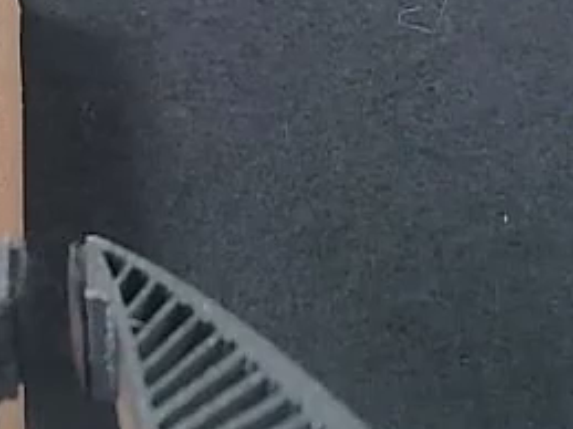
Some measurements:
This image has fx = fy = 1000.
point [158, 374] depth from viewpoint (cm) ... 11.1
measured depth of point [372, 348] (cm) ... 22.5
point [182, 268] to point [21, 60] dist (cm) ... 7.8
point [182, 268] observed depth (cm) ... 23.4
straight-line distance point [253, 166] to point [158, 374] (cm) ... 14.0
